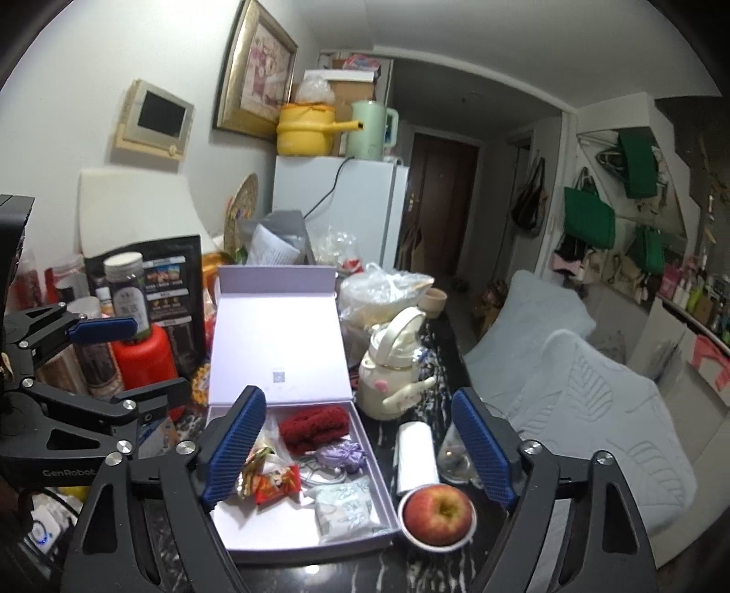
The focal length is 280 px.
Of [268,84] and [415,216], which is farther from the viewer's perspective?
[415,216]

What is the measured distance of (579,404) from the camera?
358 mm

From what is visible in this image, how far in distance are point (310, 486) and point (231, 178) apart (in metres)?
0.901

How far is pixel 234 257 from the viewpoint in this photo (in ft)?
2.157

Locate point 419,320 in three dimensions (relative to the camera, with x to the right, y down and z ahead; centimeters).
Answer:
(9.3, 1.4, 43.0)

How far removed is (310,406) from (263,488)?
0.482 ft

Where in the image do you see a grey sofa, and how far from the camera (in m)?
[593, 402], 0.337 m

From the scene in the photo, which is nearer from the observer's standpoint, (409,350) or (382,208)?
(409,350)

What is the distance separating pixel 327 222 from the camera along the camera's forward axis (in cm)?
101.5

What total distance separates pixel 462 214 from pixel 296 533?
3.893 m

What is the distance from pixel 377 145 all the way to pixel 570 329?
886 millimetres

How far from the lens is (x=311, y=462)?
35.0 centimetres

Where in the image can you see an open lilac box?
[292, 543]

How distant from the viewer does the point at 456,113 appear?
2.189 m

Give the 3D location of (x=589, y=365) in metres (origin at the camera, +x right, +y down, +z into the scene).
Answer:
(0.413, 0.097, 0.374)

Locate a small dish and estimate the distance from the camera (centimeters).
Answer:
[438, 511], 23.6 centimeters

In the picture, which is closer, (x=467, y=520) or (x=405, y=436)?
(x=467, y=520)

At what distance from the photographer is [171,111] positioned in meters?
0.403

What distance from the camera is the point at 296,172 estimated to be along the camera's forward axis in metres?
0.941

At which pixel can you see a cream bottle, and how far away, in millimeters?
(393,370), 405 millimeters

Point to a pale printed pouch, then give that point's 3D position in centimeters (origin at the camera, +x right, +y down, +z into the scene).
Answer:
[345,507], at (-1.6, 22.3, 26.4)

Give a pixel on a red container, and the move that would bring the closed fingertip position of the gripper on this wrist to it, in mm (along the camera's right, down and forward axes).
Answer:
(144, 361), offset (-297, 32, 170)

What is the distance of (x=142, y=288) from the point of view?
0.289 meters
